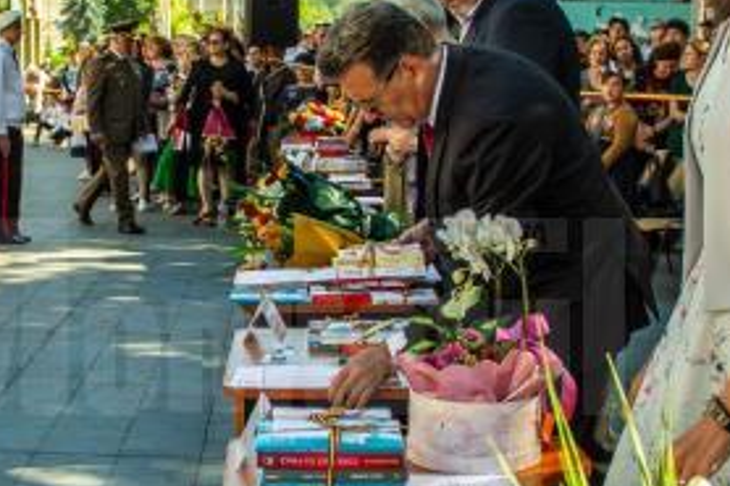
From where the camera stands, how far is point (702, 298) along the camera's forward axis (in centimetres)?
255

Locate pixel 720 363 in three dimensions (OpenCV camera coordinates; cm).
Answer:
(58, 20, 250)

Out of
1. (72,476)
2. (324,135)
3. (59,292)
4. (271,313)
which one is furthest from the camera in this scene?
(324,135)

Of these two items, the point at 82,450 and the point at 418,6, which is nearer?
the point at 418,6

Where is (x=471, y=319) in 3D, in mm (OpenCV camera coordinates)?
(251, 181, 3612)

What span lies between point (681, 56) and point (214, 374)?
639 cm

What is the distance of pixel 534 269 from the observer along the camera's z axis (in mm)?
3787

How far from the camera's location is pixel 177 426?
6.75 m

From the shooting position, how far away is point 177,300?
10.1 m

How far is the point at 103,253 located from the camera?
12.3 metres

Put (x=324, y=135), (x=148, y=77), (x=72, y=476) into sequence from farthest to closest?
1. (x=148, y=77)
2. (x=324, y=135)
3. (x=72, y=476)

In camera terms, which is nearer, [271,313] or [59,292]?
[271,313]

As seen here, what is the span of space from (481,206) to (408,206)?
139 inches

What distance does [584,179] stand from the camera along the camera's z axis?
3.85m

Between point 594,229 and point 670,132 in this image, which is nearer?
point 594,229

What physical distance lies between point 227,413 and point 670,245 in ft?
14.1

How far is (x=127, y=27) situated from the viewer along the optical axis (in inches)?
569

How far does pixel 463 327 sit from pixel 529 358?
0.34 m

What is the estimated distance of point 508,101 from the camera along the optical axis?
374cm

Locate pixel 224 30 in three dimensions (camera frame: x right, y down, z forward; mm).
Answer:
(-1463, -2204, 15785)

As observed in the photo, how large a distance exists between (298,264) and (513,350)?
2.36 m

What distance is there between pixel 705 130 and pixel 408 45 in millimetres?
1361

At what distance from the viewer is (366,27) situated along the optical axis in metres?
3.79
